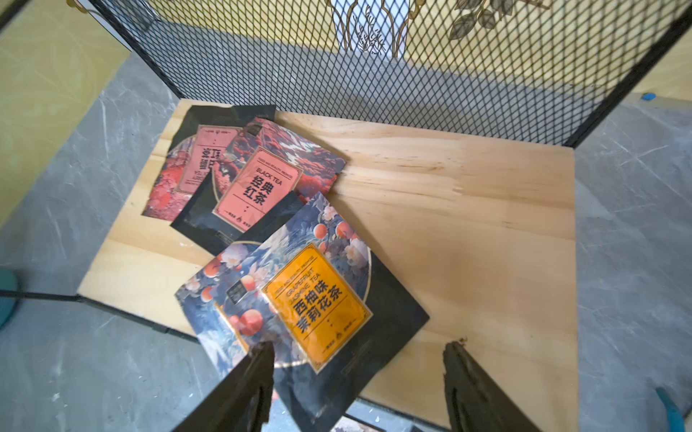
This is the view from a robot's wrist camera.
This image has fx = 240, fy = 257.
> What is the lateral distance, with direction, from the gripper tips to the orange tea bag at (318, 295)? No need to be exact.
2 centimeters left
